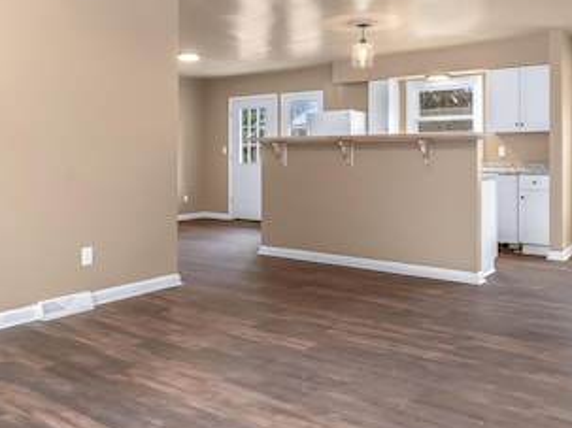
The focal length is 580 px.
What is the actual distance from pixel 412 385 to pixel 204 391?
0.92 meters

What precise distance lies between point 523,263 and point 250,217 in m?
4.55

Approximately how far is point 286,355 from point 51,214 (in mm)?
1868

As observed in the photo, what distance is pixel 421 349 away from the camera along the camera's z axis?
3.05 m

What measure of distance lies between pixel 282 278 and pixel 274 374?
7.02 ft

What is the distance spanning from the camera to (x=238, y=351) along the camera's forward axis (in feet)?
10.1

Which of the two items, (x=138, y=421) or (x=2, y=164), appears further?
(x=2, y=164)

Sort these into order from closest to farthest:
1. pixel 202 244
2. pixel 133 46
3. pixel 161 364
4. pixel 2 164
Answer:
pixel 161 364, pixel 2 164, pixel 133 46, pixel 202 244

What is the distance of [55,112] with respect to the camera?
3.78 metres

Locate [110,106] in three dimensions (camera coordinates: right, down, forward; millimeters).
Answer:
(-1230, -764, 4106)

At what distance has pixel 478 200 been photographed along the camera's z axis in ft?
15.0

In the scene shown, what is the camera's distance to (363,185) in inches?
207

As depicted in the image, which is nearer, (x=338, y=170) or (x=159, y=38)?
(x=159, y=38)

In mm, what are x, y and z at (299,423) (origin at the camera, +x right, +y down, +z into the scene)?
(56, 803, 2249)

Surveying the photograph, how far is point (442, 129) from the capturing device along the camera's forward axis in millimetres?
6787

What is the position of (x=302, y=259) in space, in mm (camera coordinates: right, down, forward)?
(178, 441, 5701)

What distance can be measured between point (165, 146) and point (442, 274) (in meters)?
2.49

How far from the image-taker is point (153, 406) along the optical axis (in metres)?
2.43

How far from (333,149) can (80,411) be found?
3.63 metres

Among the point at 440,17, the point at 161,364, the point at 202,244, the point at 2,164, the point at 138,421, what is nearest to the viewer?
the point at 138,421

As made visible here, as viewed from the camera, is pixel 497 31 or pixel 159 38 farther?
pixel 497 31

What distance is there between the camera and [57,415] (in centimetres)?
237

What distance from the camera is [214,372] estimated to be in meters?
2.78
